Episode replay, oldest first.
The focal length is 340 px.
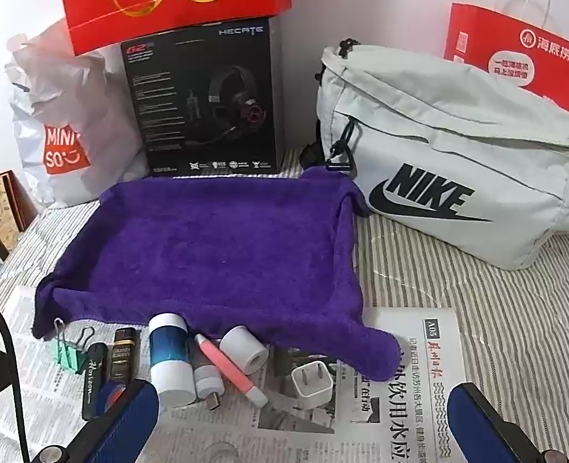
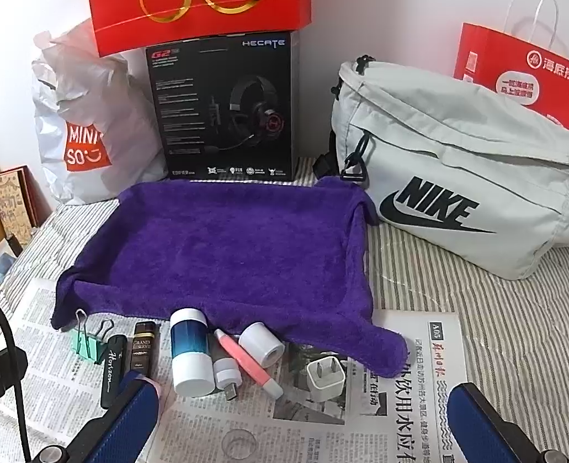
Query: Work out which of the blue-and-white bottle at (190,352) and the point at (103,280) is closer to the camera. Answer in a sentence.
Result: Comparing the blue-and-white bottle at (190,352) and the point at (103,280), the smaller distance from the camera belongs to the blue-and-white bottle at (190,352).
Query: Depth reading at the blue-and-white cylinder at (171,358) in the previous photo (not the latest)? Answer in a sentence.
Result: The camera is separated from the blue-and-white cylinder at (171,358) in the previous photo (not the latest) by 245 mm.
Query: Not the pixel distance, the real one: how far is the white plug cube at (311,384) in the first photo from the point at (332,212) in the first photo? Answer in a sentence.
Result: The white plug cube at (311,384) in the first photo and the point at (332,212) in the first photo sit about 209 mm from each other.
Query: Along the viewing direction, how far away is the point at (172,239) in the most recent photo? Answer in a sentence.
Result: The distance between the lens and the point at (172,239) in the most recent photo is 427 mm.
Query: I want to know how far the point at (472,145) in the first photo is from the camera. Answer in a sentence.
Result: The point at (472,145) in the first photo appears at a camera distance of 312 mm.
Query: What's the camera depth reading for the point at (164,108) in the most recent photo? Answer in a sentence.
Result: The estimated depth of the point at (164,108) in the most recent photo from the camera is 472 mm.
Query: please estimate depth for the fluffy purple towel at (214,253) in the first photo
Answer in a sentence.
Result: The scene depth at the fluffy purple towel at (214,253) in the first photo is 378 mm.
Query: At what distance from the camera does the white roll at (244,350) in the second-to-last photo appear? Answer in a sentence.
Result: The distance between the lens and the white roll at (244,350) in the second-to-last photo is 257 mm.
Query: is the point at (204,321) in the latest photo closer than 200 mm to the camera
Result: no
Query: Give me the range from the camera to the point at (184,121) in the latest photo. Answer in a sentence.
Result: The point at (184,121) in the latest photo lies at roughly 485 mm from the camera.
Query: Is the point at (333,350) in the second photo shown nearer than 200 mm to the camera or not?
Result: no
